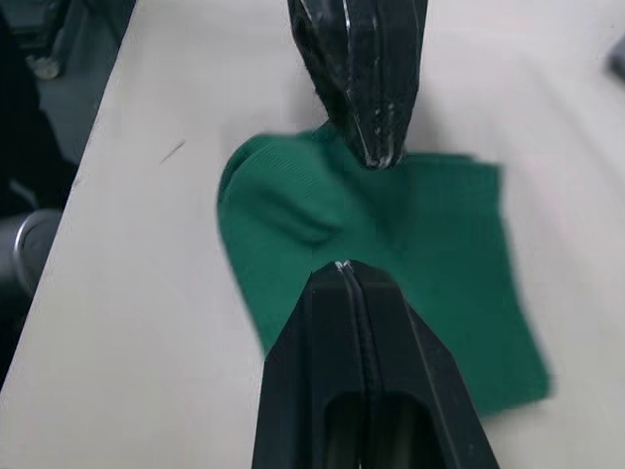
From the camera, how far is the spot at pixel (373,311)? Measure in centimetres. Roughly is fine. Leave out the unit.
7
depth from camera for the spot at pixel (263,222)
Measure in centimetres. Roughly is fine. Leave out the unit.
13
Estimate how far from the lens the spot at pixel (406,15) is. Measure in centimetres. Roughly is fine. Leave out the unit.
9
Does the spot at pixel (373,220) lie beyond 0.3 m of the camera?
No.
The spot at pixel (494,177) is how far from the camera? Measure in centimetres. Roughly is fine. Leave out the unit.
14
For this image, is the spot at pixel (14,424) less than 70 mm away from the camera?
No.
